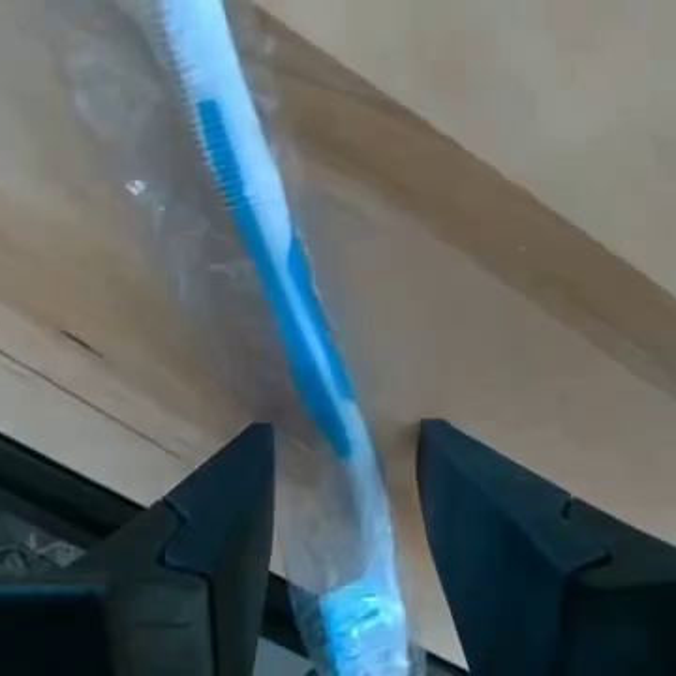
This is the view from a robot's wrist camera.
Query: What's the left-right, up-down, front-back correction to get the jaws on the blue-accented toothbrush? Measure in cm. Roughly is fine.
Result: Right 0 cm, down 3 cm, back 1 cm.
